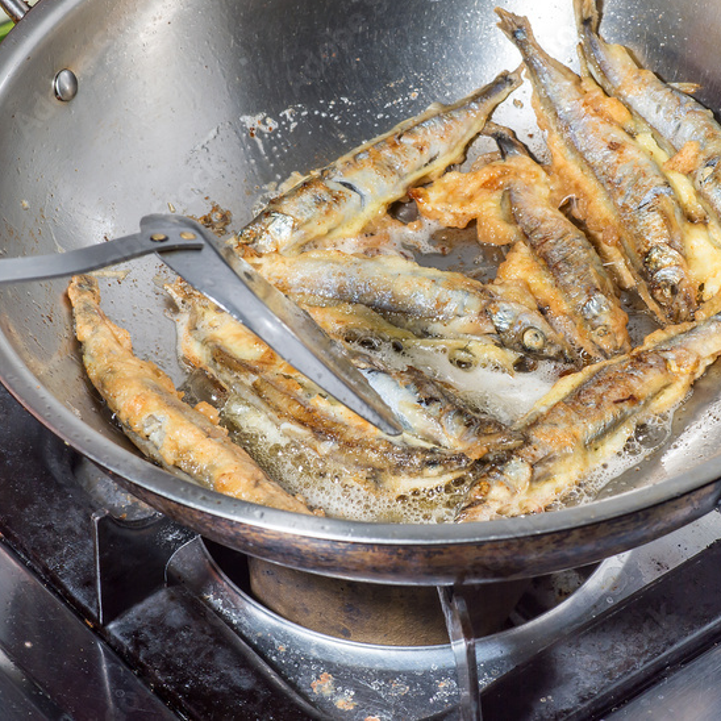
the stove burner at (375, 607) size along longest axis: 0.096 m
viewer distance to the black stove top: 0.584 m
